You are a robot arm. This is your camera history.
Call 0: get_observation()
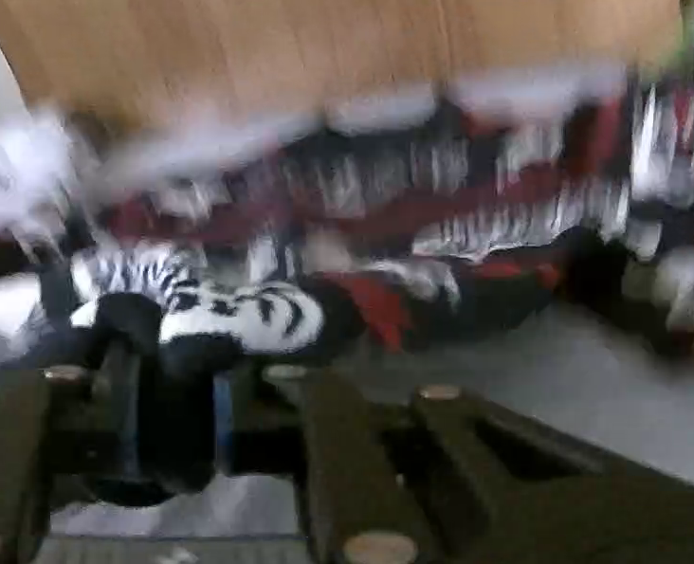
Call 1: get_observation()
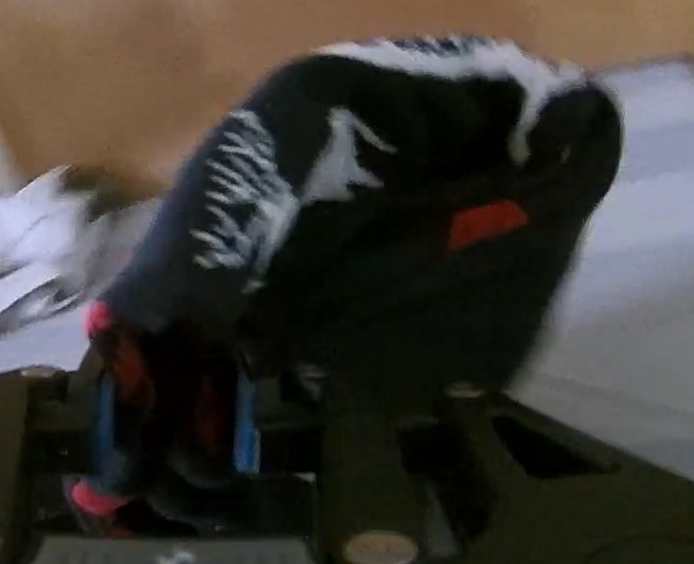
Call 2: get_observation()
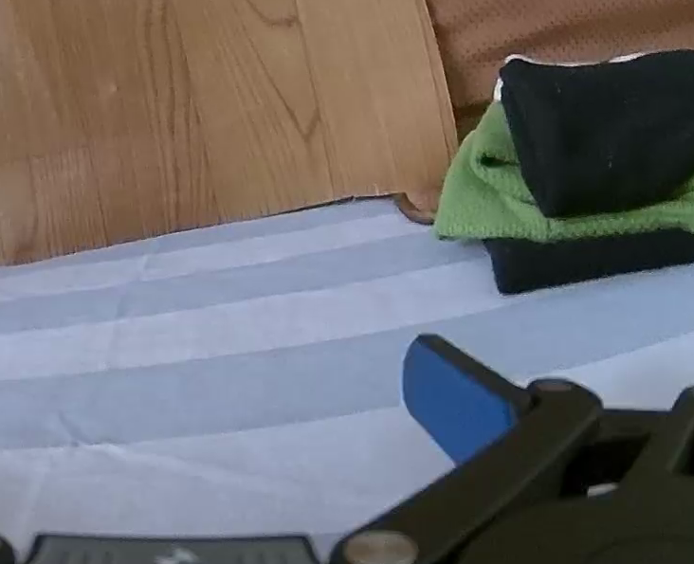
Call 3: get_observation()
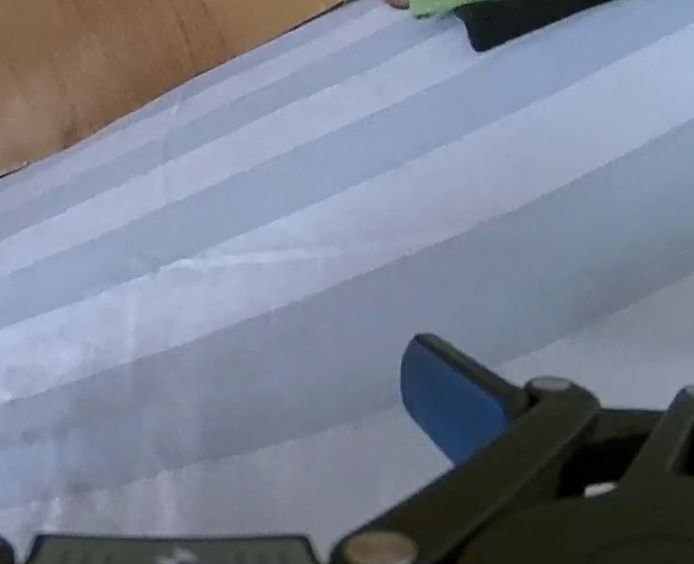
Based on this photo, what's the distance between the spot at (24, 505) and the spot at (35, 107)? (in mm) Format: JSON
{"value_mm": 445}

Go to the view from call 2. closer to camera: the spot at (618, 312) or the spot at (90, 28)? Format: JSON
{"value": "spot at (618, 312)"}

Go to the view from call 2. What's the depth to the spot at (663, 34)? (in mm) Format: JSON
{"value_mm": 524}

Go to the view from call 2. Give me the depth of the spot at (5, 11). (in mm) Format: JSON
{"value_mm": 461}

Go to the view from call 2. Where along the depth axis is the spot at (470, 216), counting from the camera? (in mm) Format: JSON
{"value_mm": 366}

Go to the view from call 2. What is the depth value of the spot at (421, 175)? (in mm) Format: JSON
{"value_mm": 522}

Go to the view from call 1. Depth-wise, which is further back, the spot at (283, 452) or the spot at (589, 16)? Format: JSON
{"value": "spot at (589, 16)"}

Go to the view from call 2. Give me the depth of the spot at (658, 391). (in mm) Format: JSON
{"value_mm": 229}

